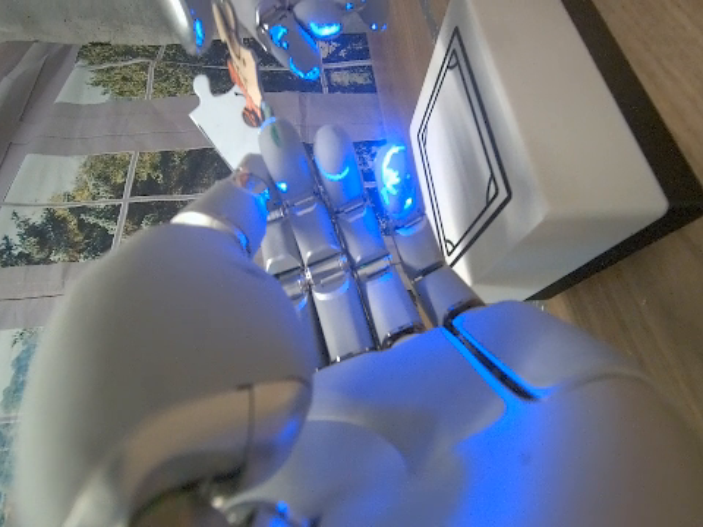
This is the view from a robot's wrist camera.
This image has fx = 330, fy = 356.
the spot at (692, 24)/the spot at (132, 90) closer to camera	spot at (692, 24)
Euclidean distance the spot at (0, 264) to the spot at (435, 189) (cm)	65.7
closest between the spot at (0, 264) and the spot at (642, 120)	spot at (642, 120)
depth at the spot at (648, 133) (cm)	16.0
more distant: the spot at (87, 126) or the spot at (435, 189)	spot at (87, 126)
